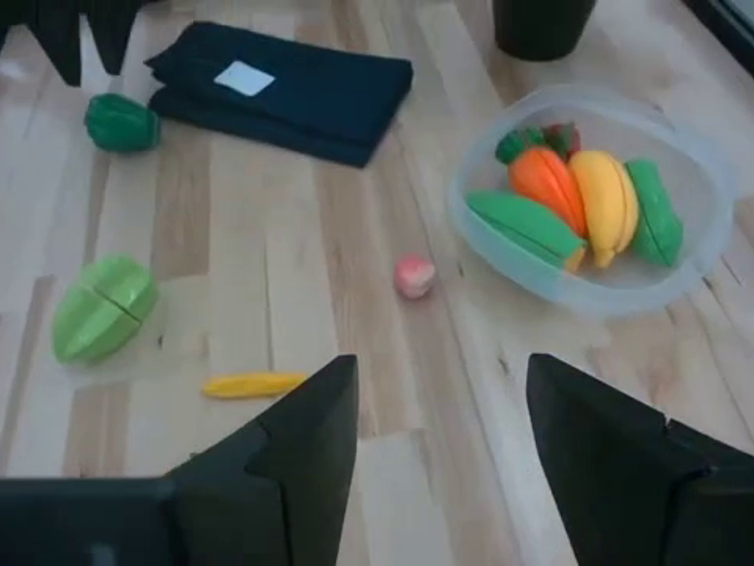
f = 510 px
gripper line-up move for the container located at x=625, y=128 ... right by 0.16 metres, up by 0.03 metres
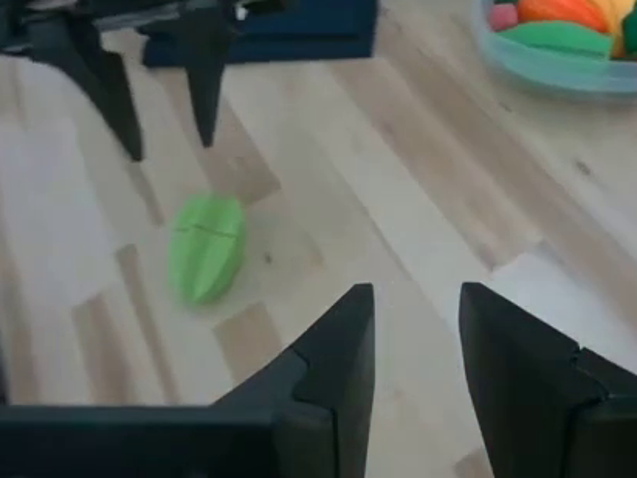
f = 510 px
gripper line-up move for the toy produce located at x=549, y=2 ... right by 0.12 metres, up by 0.07 metres
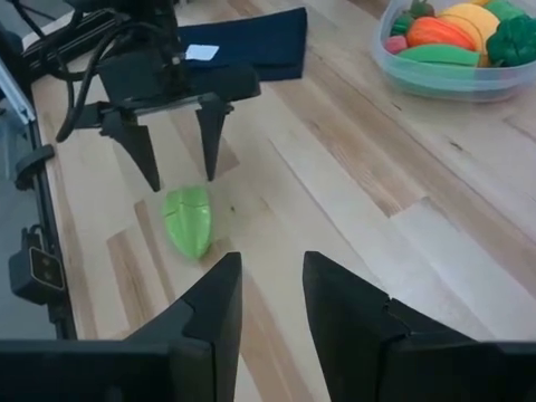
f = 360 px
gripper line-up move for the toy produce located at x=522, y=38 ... right by 0.25 metres, up by 0.08 metres
